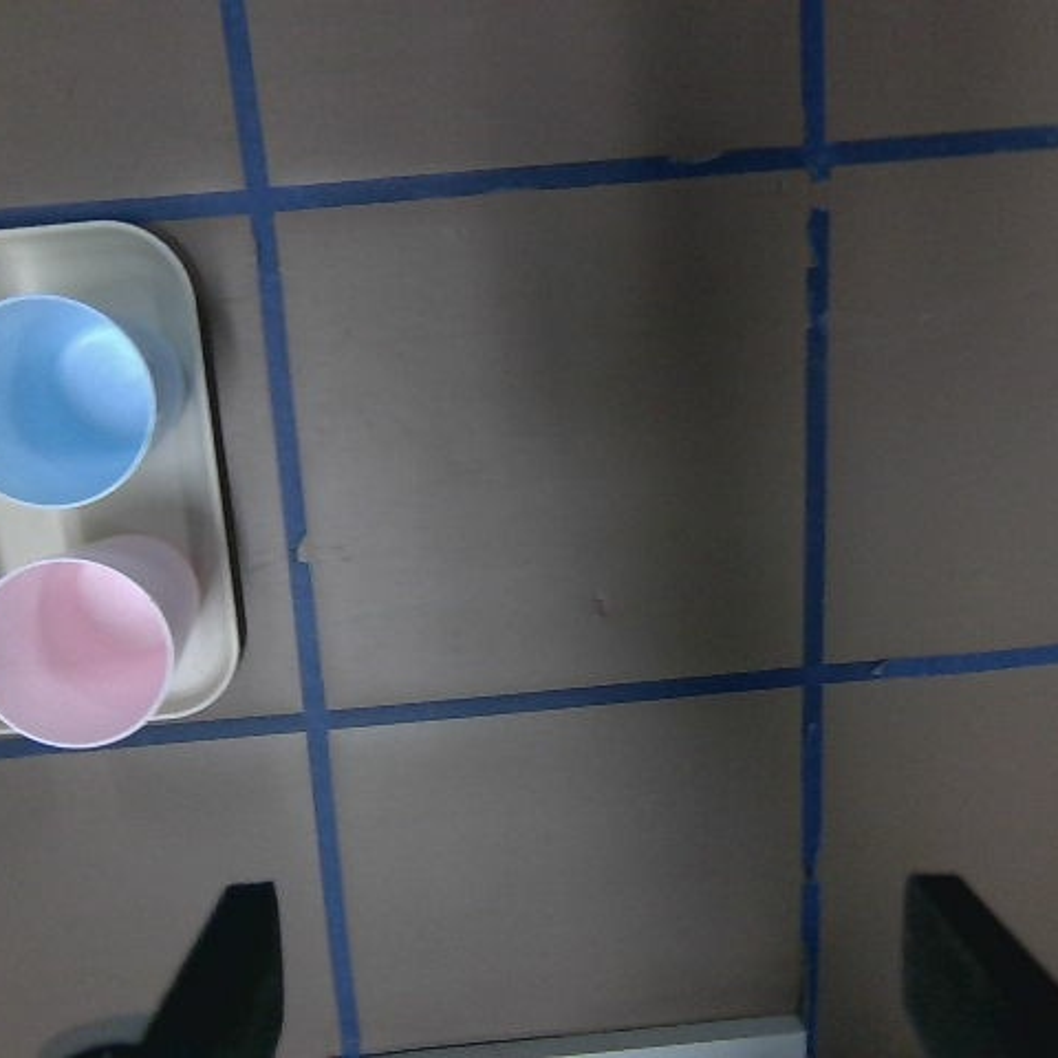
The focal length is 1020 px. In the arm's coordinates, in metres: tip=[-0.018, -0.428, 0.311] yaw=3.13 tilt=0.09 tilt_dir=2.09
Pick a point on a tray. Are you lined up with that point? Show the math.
Tray: pixel (217, 508)
Spot straight below the gripper: (507, 530)
Offset right in the picture ≈ -0.129 m
Offset up in the picture ≈ 0.017 m
Picture right, in the arm's axes = (cos(yaw), sin(yaw)) = (cos(3.13), sin(3.13)) = (-1.000, 0.012)
Picture up, in the arm's axes = (-sin(yaw), cos(yaw)) = (-0.012, -1.000)
Move = offset right · picture right + offset up · picture up = -0.129 · (-1.000, 0.012) + 0.017 · (-0.012, -1.000) = (0.129, -0.019) m
Target = tip + move = (-0.018, -0.428) + (0.129, -0.019) = (0.111, -0.447) m
Distance to move = √(0.129² + (-0.019)²) = 0.130 m
Lined up (within 0.02 m)? 0.130 ≥ 0.02, so no
